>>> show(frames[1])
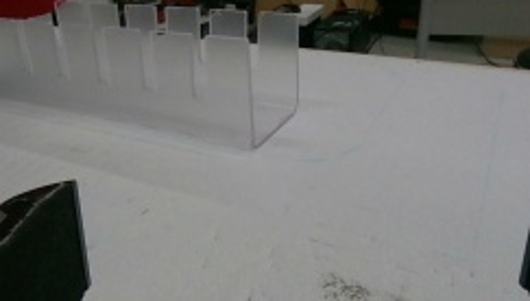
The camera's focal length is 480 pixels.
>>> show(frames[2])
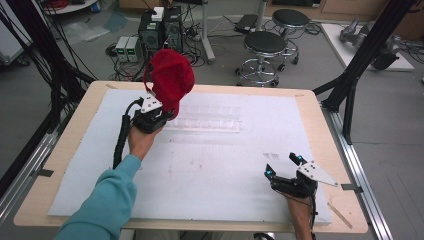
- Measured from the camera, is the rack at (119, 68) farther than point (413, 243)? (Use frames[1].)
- yes
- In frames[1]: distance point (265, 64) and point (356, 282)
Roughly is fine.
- 18 cm
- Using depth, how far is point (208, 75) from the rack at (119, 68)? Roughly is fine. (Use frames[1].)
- 7 cm
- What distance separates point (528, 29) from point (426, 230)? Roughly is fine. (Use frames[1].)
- 179 cm
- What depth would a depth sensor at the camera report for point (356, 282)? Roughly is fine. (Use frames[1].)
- 18 cm
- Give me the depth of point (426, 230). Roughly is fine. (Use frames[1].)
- 21 cm
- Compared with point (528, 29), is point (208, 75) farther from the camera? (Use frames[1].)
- no
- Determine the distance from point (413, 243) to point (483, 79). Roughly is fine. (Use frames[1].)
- 22 cm
